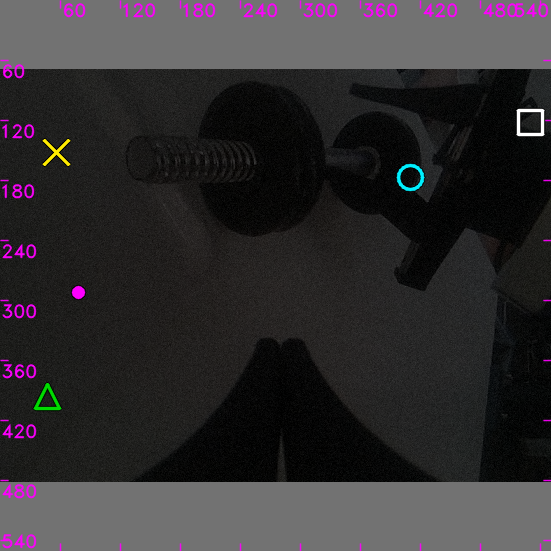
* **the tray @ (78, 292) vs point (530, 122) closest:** tray @ (78, 292)
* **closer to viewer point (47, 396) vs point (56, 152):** point (47, 396)
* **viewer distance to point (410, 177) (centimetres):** 37
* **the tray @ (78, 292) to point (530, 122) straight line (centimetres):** 78
